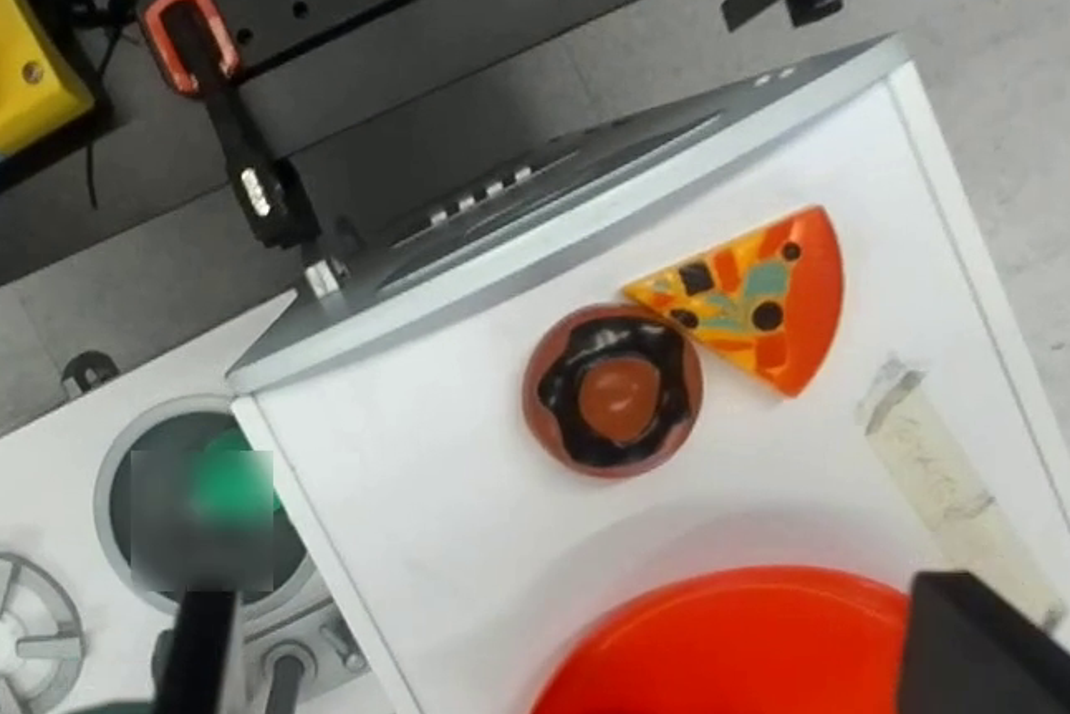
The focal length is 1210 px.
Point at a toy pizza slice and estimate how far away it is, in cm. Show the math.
Pixel: (752, 295)
Opposite edges: (722, 245), (784, 395)
Apparent span = √((784 - 722)² + (395 - 245)²) = 162 px
Actual span ≈ 5.5 cm
Distance from the camera = focal length · actual span / apparent span = 1210 · 5.5 / 162 = 41.1 cm
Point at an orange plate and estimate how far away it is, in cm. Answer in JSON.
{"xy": [752, 651], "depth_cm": 44.7}
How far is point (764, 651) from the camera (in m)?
0.446
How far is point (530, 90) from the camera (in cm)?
111.3
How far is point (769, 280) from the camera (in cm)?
40.1
